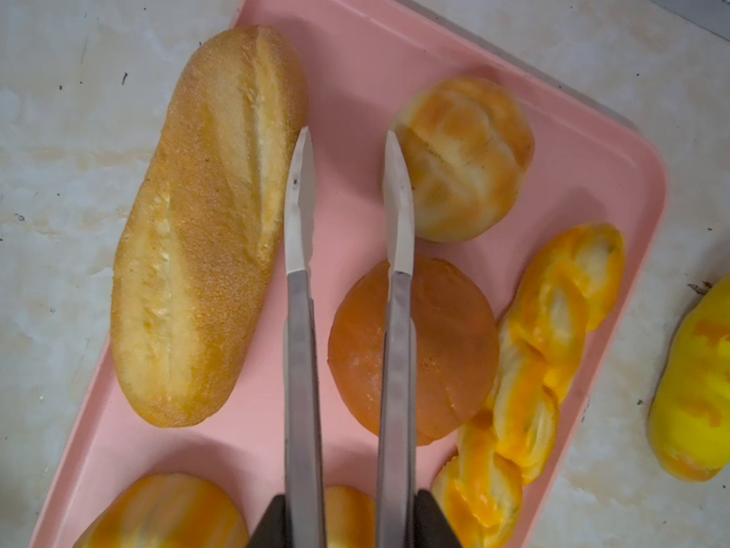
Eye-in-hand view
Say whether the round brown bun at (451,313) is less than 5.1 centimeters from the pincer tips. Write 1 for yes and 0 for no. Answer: 0
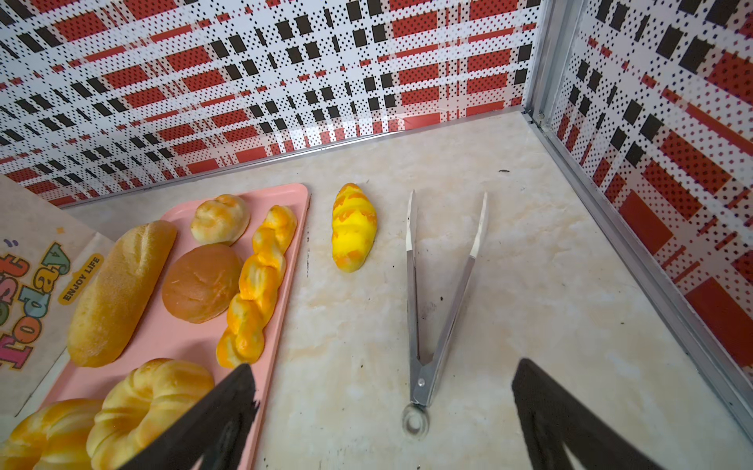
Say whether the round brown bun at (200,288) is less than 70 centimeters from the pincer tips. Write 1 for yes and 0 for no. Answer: 1
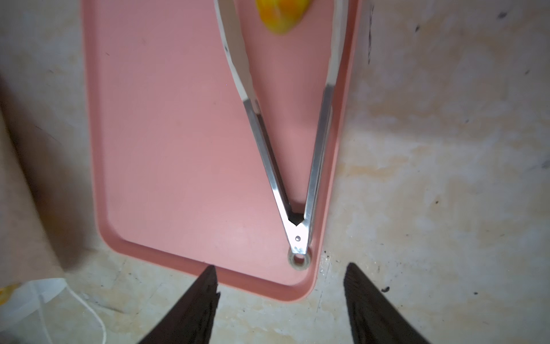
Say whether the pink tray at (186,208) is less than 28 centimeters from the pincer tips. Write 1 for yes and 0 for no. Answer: 1
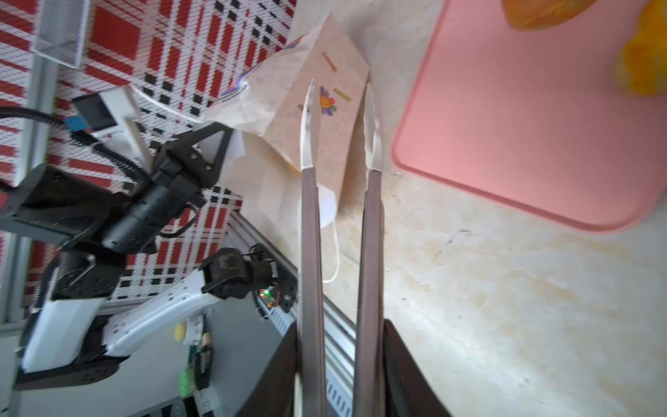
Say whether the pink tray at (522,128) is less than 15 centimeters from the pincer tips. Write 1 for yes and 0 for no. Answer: 0
